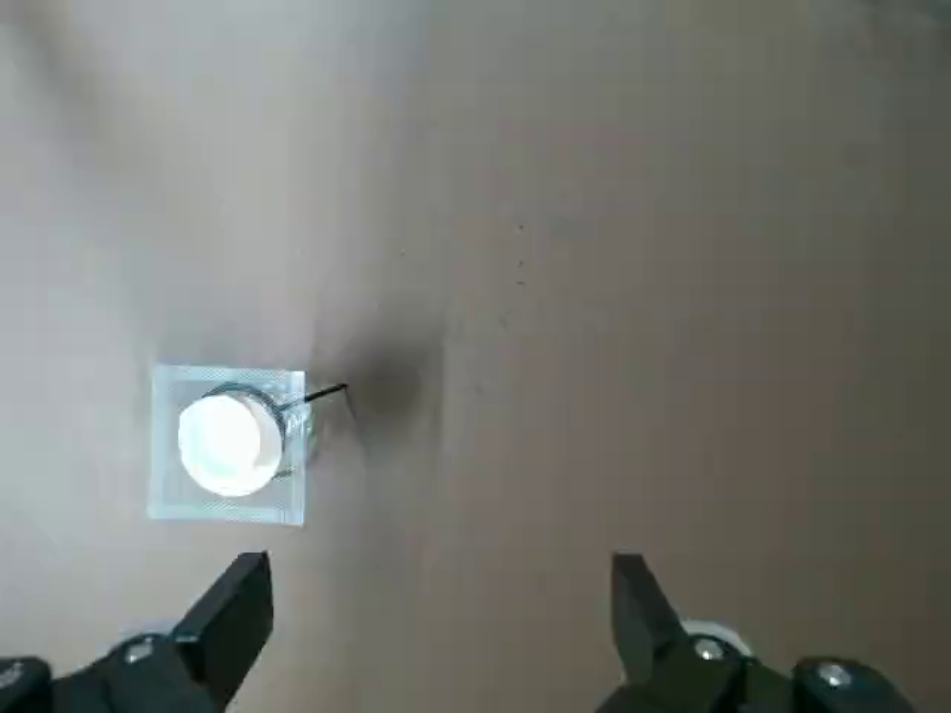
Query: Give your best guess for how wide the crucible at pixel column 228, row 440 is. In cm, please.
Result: Best guess: 8.0 centimetres.
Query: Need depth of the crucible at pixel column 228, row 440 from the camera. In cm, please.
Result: The camera is 45.2 centimetres from the crucible at pixel column 228, row 440.
